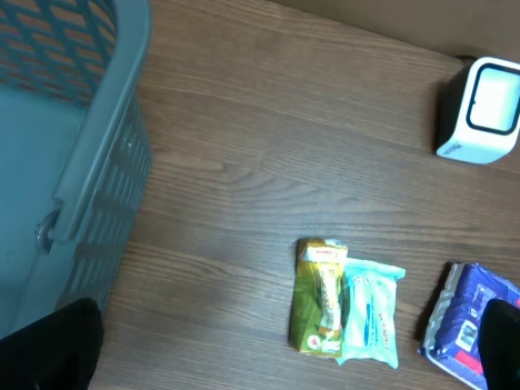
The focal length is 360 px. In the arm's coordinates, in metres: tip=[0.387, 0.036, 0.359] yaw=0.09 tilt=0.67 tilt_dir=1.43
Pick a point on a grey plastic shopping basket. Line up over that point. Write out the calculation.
Grey plastic shopping basket: at (40, 147)
Spot straight below the gripper: (230, 273)
Error right in the image ≈ -0.230 m
Error up in the image ≈ 0.144 m
Image right, in the arm's axes = (cos(yaw), sin(yaw)) = (cos(0.09), sin(0.09)) = (0.996, 0.090)
Image up, in the arm's axes = (-sin(yaw), cos(yaw)) = (-0.090, 0.996)
Move = error right * image right + error up * image up = -0.230 * (0.996, 0.090) + 0.144 * (-0.090, 0.996) = (-0.242, 0.123) m
Goal = tip + move = (0.387, 0.036) + (-0.242, 0.123) = (0.145, 0.159) m
Distance to move = sqrt((-0.242)^2 + 0.123^2) = 0.271 m
Lined up already (within 0.02 m)? 0.271 >= 0.02, so no
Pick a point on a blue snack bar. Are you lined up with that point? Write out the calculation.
Blue snack bar: at (475, 286)
Spot straight below the gripper: (230, 273)
Error right in the image ≈ 0.290 m
Error up in the image ≈ -0.011 m
Image right, in the arm's axes = (cos(yaw), sin(yaw)) = (cos(0.09), sin(0.09)) = (0.996, 0.090)
Image up, in the arm's axes = (-sin(yaw), cos(yaw)) = (-0.090, 0.996)
Move = error right * image right + error up * image up = 0.290 * (0.996, 0.090) + (-0.011) * (-0.090, 0.996) = (0.290, 0.015) m
Goal = tip + move = (0.387, 0.036) + (0.290, 0.015) = (0.677, 0.051) m
Distance to move = sqrt(0.290^2 + 0.015^2) = 0.290 m
Lined up (within 0.02 m)? 0.290 >= 0.02, so no
